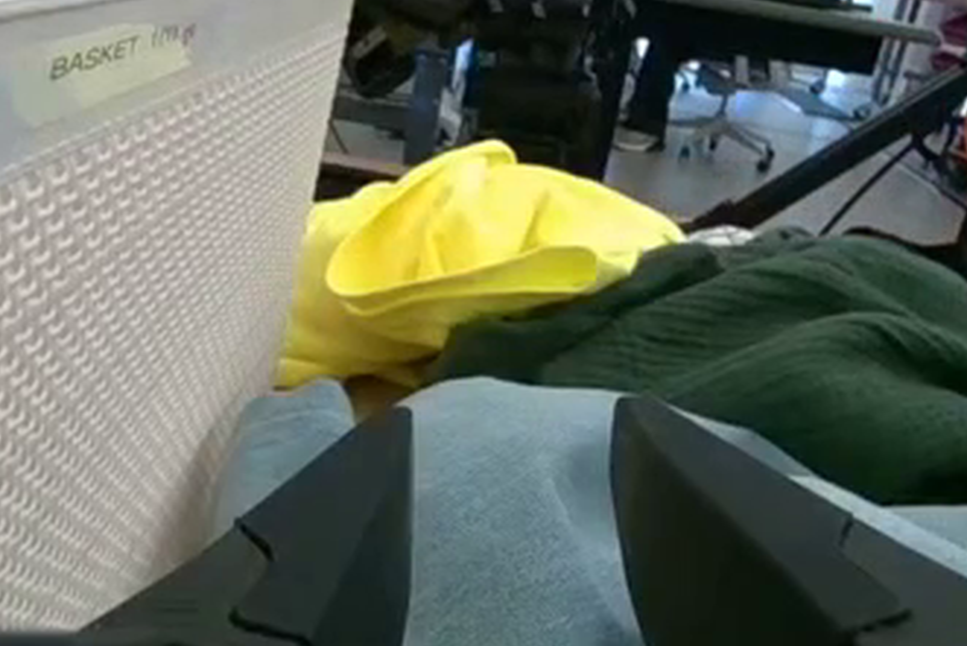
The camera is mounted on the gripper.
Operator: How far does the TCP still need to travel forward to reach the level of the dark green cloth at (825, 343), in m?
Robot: 0.249
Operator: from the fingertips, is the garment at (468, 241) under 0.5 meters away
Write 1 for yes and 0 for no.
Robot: 1
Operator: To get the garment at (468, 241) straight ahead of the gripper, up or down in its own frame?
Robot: down
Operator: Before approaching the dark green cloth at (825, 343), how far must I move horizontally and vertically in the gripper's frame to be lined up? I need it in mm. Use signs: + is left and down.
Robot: -143, 97
